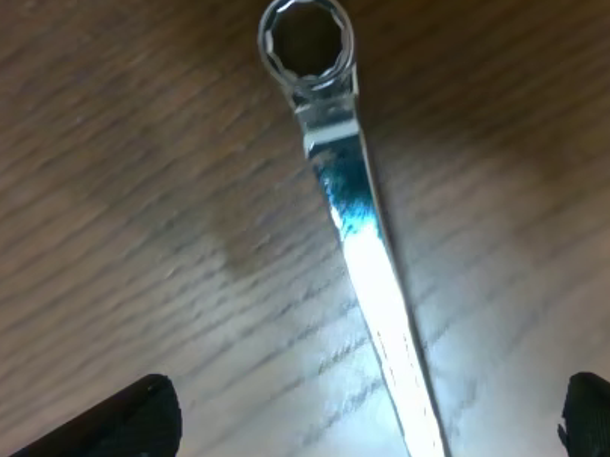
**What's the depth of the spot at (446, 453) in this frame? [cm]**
~13.3 centimetres

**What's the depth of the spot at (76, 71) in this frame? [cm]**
~10.6 centimetres

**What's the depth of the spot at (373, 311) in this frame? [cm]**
~11.7 centimetres

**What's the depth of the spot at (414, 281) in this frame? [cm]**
~11.5 centimetres

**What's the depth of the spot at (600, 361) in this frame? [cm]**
~11.8 centimetres

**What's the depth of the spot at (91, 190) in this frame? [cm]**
~11.6 centimetres

